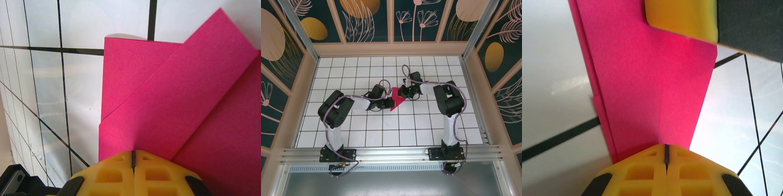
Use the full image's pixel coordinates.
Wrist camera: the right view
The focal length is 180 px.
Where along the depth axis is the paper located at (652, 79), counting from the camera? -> Approximately 9.5 cm.
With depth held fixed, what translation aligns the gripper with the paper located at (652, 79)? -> Left: 0.8 cm, up: 3.5 cm.
